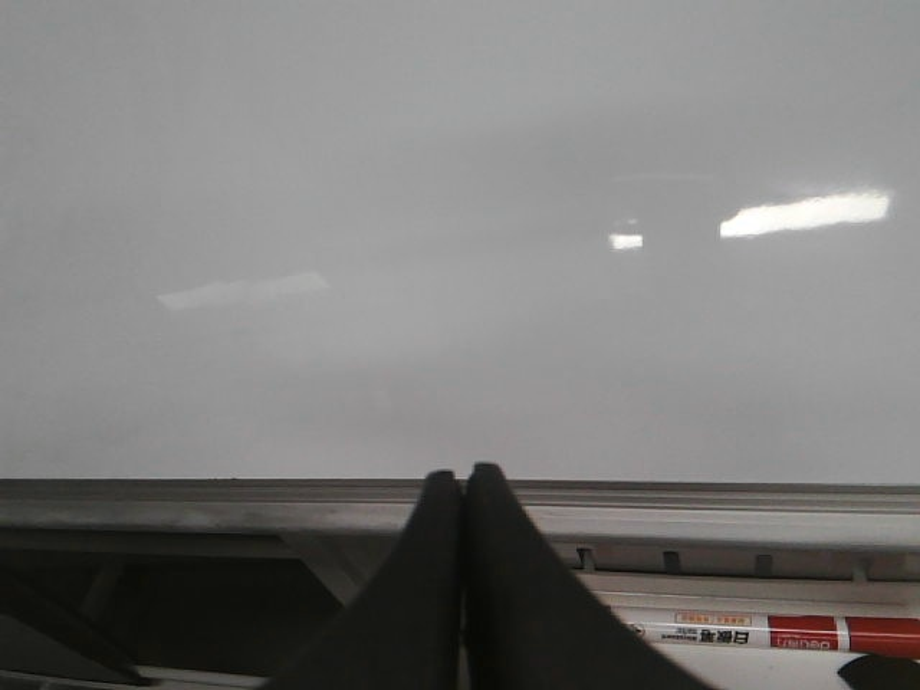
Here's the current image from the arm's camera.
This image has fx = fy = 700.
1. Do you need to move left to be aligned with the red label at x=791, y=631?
nope
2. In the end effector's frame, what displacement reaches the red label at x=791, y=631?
15.1 cm to the right / 17.4 cm down / 15.6 cm forward
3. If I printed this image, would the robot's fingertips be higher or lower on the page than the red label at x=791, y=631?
higher
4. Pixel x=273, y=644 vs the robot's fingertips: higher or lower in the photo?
lower
